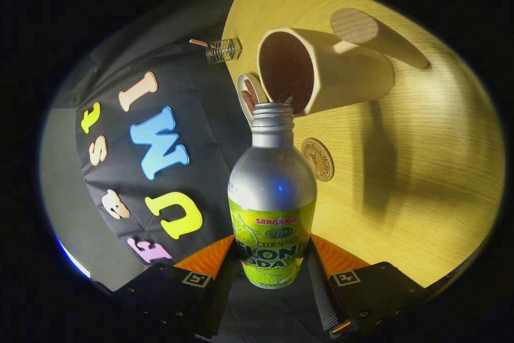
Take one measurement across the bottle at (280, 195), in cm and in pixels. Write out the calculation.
Real span ≈ 5.6 cm
Opposite edges: (228, 195), (317, 195)
Span in pixels = 317 − 228 = 89 px
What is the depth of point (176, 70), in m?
0.540
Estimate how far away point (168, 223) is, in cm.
71.6
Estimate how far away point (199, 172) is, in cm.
71.6
